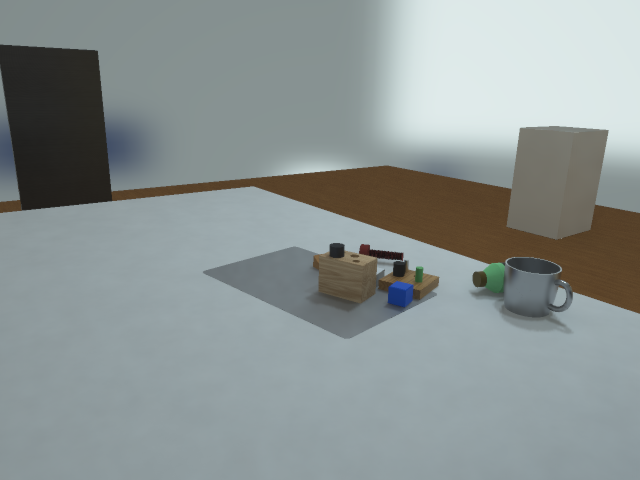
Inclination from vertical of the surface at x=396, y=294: 1°
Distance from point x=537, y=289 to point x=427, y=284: 193 millimeters
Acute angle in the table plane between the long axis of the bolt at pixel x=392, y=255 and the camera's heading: 75°
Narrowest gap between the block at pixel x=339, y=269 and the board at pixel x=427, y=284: 25 millimeters
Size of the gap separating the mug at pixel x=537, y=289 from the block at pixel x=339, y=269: 225 millimeters
